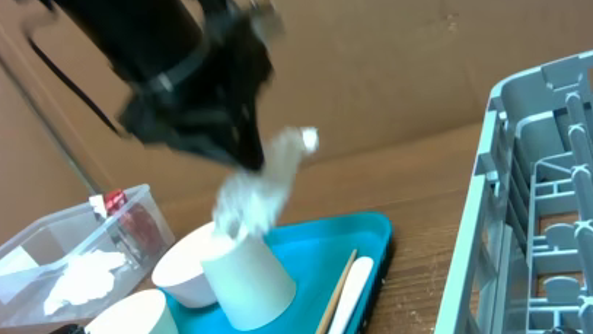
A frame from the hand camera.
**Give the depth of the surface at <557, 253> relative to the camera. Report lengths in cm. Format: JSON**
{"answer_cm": 32.0}

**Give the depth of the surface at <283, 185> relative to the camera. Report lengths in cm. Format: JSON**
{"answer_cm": 36.3}

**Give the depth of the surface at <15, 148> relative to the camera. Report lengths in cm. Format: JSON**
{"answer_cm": 97.7}

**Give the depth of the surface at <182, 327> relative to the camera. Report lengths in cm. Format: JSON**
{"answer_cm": 49.9}

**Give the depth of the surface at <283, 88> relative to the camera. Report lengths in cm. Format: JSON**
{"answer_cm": 69.9}

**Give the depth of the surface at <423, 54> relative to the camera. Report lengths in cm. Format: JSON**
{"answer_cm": 58.5}

